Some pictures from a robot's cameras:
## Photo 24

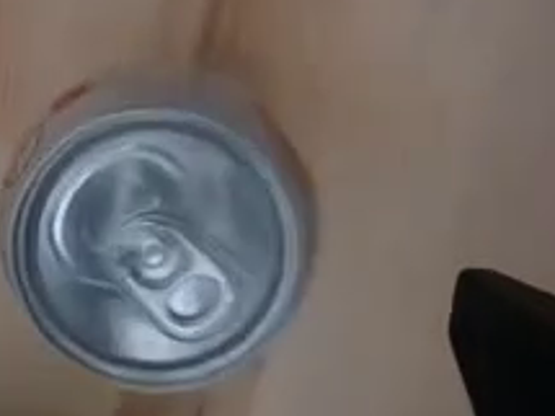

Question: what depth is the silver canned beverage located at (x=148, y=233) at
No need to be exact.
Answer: 0.15 m.

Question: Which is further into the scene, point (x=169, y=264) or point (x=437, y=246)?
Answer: Point (x=437, y=246).

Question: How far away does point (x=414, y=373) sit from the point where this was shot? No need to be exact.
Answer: 0.30 m.

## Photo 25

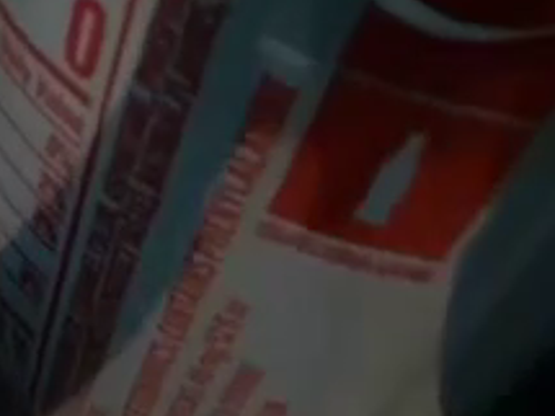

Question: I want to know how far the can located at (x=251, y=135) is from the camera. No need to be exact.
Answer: 0.06 m.

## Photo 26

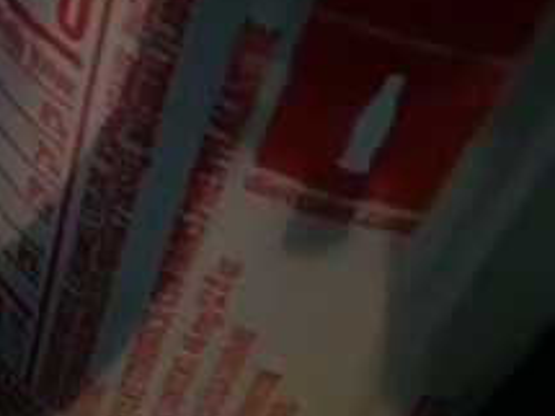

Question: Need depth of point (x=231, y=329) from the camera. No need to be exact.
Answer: 0.07 m.

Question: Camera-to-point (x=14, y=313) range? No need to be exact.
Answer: 0.08 m.

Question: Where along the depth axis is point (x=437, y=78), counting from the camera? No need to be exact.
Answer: 0.06 m.

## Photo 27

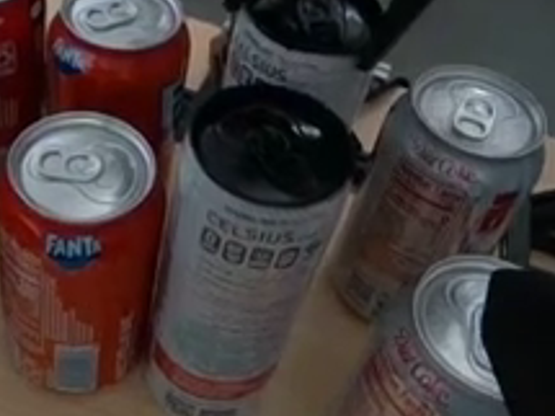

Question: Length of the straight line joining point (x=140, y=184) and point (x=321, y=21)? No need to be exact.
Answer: 0.09 m.

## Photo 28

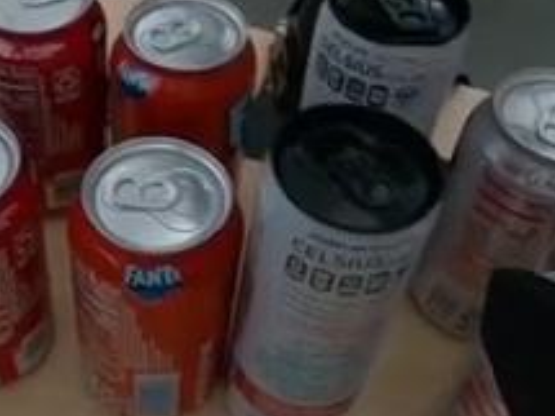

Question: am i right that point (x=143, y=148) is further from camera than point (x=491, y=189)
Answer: No.

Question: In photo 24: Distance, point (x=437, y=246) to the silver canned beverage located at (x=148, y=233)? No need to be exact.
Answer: 0.16 m.

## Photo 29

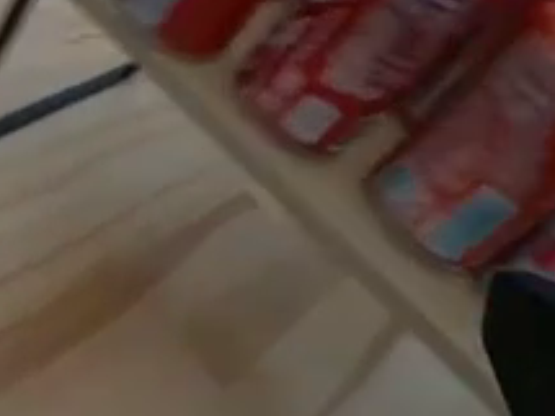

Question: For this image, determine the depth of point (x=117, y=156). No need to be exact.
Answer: 0.55 m.

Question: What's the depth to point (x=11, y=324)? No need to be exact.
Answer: 0.41 m.

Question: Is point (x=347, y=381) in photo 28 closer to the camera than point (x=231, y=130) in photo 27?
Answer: No.

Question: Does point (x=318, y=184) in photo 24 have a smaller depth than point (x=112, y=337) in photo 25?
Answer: No.

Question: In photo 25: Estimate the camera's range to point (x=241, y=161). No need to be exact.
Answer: 0.06 m.

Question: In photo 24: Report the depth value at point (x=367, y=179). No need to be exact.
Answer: 0.28 m.

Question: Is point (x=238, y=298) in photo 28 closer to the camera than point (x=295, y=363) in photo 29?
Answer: Yes.

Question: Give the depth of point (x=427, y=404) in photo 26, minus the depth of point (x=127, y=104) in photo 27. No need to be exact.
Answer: -0.28 m.

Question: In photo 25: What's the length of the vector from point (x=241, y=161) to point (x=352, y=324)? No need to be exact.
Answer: 0.02 m.

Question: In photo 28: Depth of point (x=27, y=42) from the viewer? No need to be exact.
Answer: 0.35 m.

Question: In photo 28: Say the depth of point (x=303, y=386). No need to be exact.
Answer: 0.33 m.

